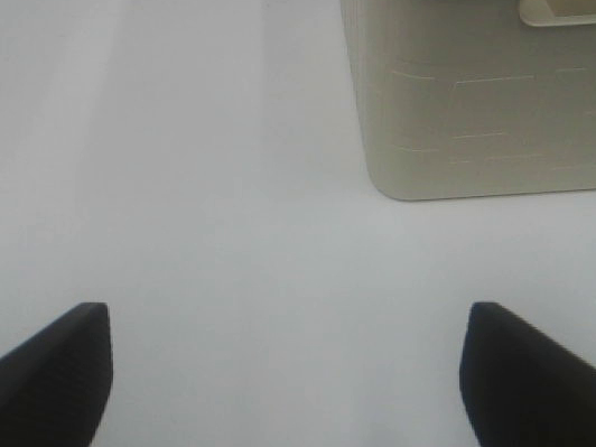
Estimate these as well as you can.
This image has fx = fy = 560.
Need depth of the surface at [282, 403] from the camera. roughly 0.337 metres
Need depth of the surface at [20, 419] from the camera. roughly 0.082 metres
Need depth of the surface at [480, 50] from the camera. roughly 0.307 metres
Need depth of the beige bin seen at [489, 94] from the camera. roughly 0.336 metres
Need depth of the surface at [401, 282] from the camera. roughly 0.383 metres
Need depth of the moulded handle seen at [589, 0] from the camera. roughly 0.301 metres
